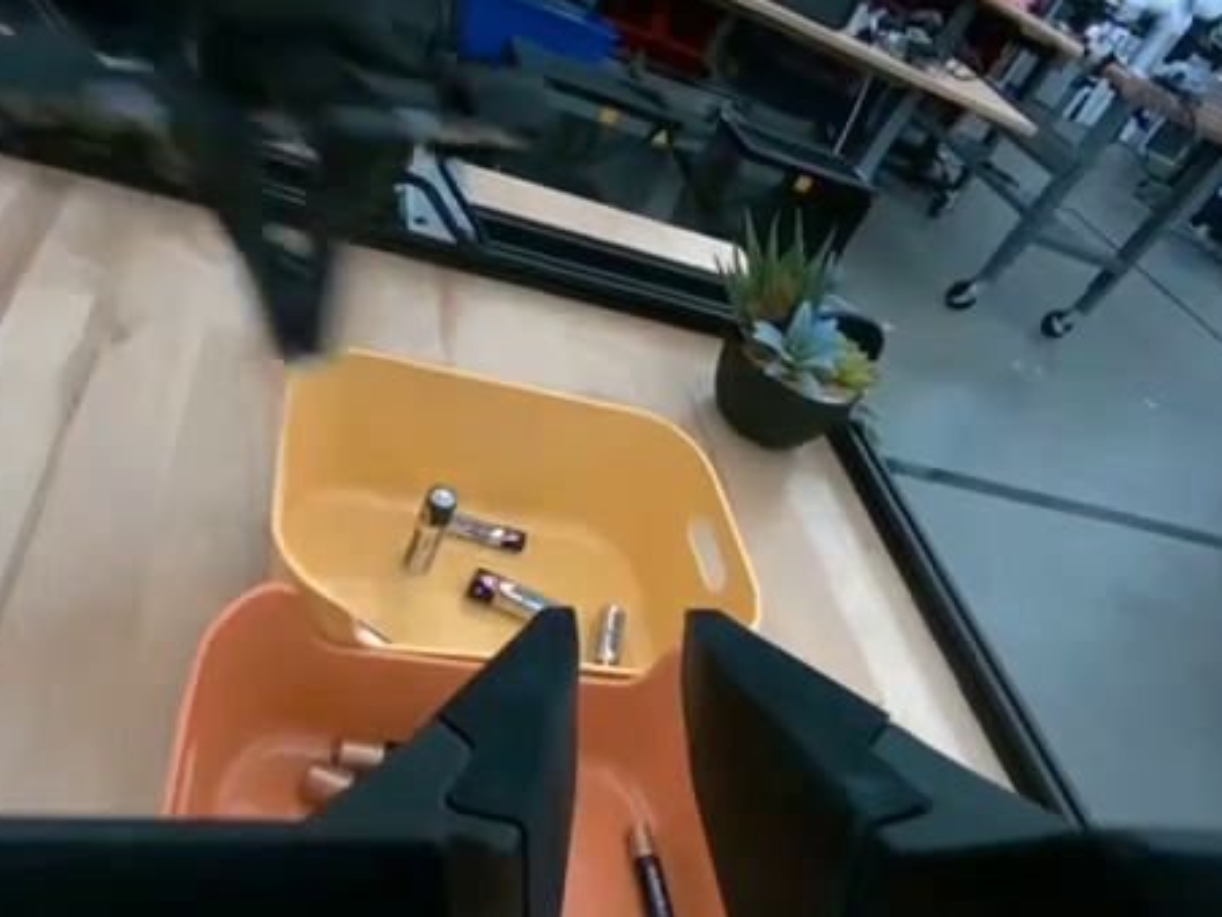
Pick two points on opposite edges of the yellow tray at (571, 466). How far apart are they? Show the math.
Actual size ≈ 21.1 cm
Edge pixels: (276, 487), (740, 545)
Apparent size = √((740 - 276)² + (545 - 487)²) = 468 px
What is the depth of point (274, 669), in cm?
30.3
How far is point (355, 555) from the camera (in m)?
0.40
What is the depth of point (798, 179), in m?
2.29
